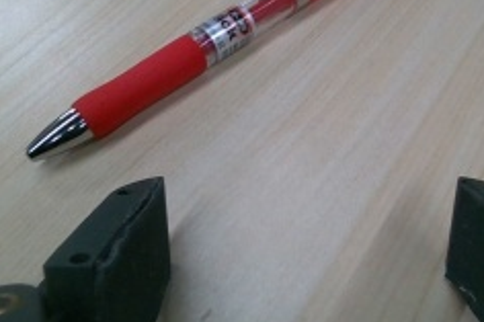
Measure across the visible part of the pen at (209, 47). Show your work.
Actual size ≈ 1.1 cm
Edge pixels: (197, 27), (218, 60)
Size in the image = √((218 - 197)² + (60 - 27)²) = 39 px
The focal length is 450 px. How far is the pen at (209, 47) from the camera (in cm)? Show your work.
Depth = focal length × actual size / size in the image = 450 × 1.1 / 39 = 12.7 cm
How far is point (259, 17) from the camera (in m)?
0.136
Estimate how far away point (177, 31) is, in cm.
14.4
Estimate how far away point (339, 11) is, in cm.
15.0
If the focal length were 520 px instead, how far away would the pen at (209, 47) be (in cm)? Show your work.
Depth = focal length × actual size / size in the image = 520 × 1.1 / 39 = 14.7 cm
